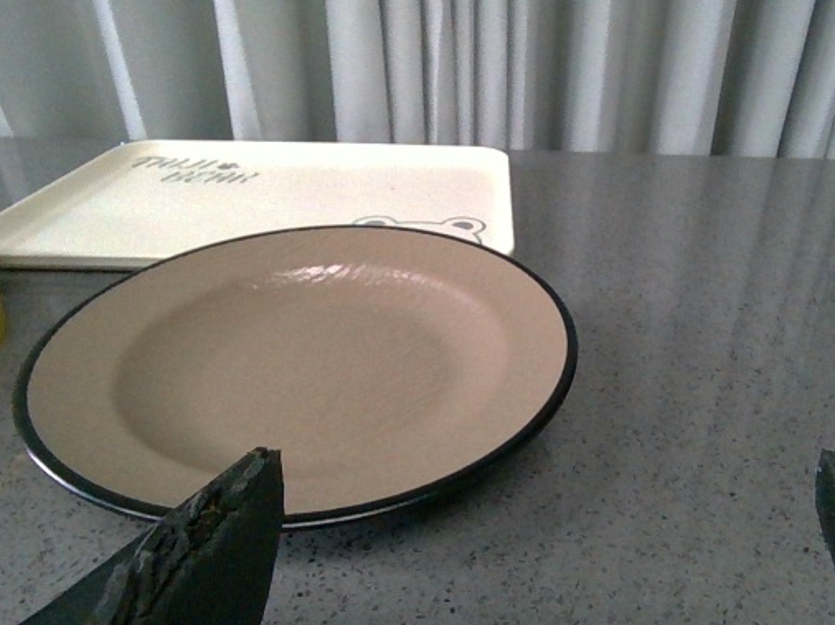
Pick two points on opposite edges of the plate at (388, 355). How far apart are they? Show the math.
True size ≈ 20.9 cm
Opposite edges: (17, 413), (574, 344)
Size in pixels = √((574 − 17)² + (413 − 344)²) = 561 px
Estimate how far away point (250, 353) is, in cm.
32.1
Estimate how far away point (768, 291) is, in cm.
43.0
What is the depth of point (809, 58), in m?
0.661
